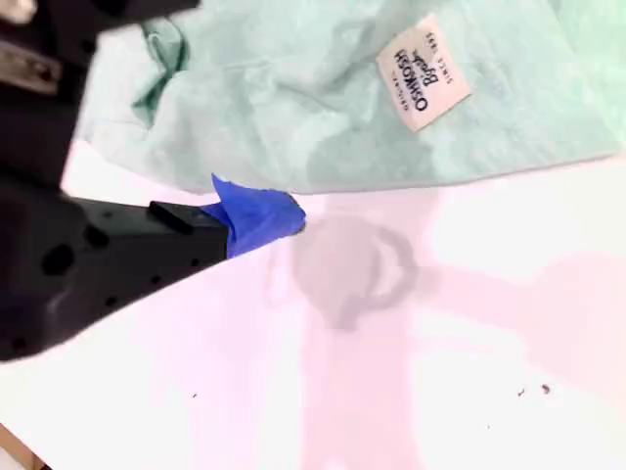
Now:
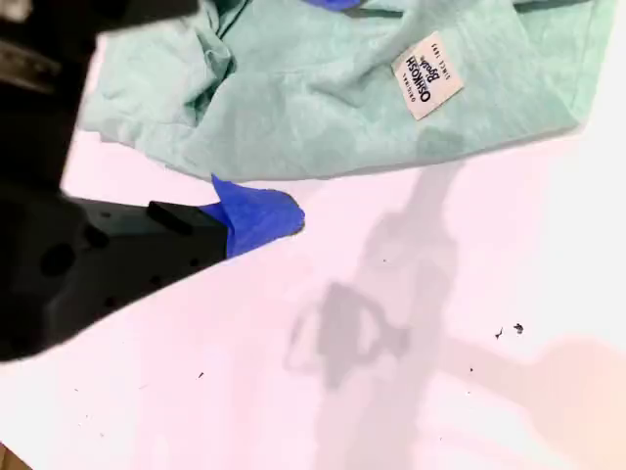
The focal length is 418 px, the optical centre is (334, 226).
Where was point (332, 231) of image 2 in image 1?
[327, 258]
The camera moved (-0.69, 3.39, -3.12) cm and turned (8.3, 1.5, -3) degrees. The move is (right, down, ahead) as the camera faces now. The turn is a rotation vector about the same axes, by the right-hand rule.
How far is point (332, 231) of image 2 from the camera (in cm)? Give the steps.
Same point in image 1: (327, 258)
Lens distortion: small
Corrected for the turn = (327, 258) rotated by (-8.3, -1.5, 3) degrees = (312, 319)
Disparity in y = 319 - 231 = 88 px
Pixels from centre = 319 - 226 = 93 px
Depth = (focal length * move down - pixels from centre * move ahead) / disparity = (418 * 3.39 - 93 * (-3.12)) / 88 = (1417.02 - (-290.16)) / 88 = 1707.18 / 88 = 19.4 cm
